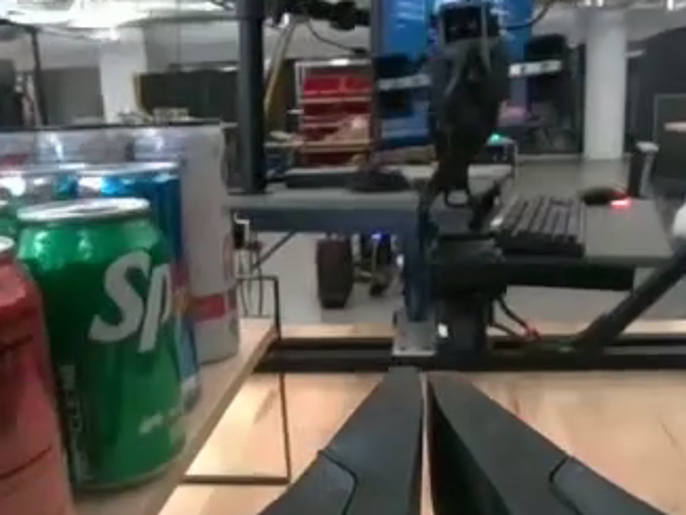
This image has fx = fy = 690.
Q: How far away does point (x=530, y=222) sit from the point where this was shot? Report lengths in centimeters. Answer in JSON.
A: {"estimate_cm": 116}
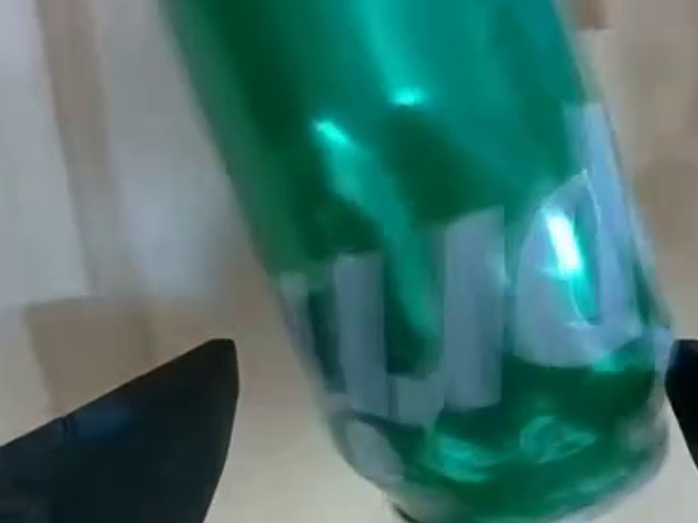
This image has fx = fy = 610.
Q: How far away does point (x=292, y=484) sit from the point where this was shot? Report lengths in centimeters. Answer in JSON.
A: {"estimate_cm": 14}
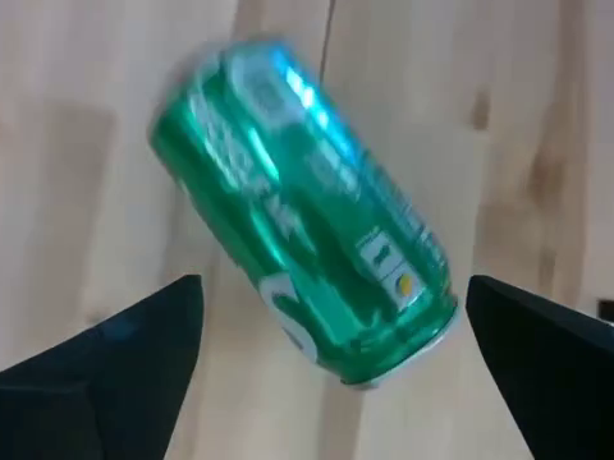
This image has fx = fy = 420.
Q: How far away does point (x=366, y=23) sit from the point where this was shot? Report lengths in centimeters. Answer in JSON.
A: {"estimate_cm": 20}
